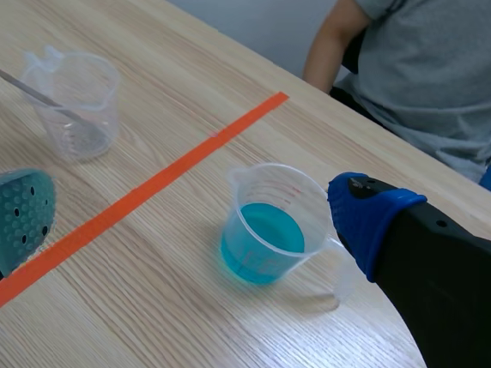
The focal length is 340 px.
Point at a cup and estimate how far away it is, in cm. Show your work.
Location: (79, 80)
Endpoints: (67, 160), (71, 52)
Apparent size = sqrt((71 - 67)**2 + (160 - 52)**2) = 108 px
Real size ~ 11.7 cm
Depth = focal length * real size / apparent size = 340 * 11.7 / 108 = 36.8 cm
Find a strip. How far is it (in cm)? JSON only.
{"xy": [10, 286], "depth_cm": 28.2}
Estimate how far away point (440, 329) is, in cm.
7.1
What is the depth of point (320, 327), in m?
0.31
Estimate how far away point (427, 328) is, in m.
0.07
